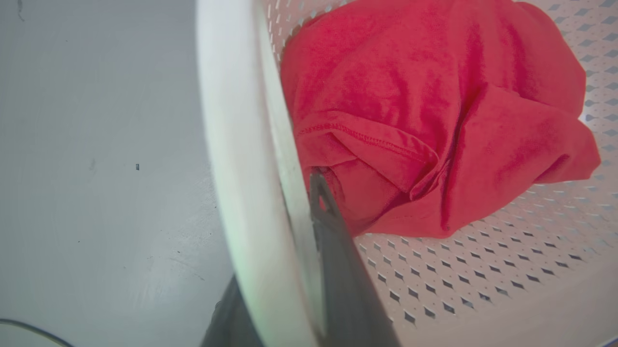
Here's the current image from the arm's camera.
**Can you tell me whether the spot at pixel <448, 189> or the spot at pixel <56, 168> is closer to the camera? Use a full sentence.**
Comparing how far the spot at pixel <448, 189> and the spot at pixel <56, 168> are from the camera, the nearer is the spot at pixel <448, 189>.

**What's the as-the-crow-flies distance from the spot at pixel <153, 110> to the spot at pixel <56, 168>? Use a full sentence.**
Measured point to point, the spot at pixel <153, 110> and the spot at pixel <56, 168> are 0.194 m apart.

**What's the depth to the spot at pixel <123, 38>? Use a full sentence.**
From the viewpoint of this photo, the spot at pixel <123, 38> is 0.387 m away.

